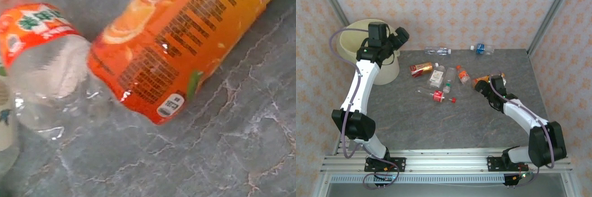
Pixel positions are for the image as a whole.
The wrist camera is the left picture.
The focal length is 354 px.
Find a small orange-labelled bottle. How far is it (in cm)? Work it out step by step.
Location: (34, 43)
Edge pixels: (7, 70), (84, 38)
Apparent size = √((84 - 7)² + (70 - 38)²) = 83 px
True size ≈ 5.0 cm
Distance = focal length · true size / apparent size = 354 · 5.0 / 83 = 21.3 cm
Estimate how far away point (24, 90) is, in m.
0.21
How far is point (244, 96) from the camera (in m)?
0.21
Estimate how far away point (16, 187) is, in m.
0.28
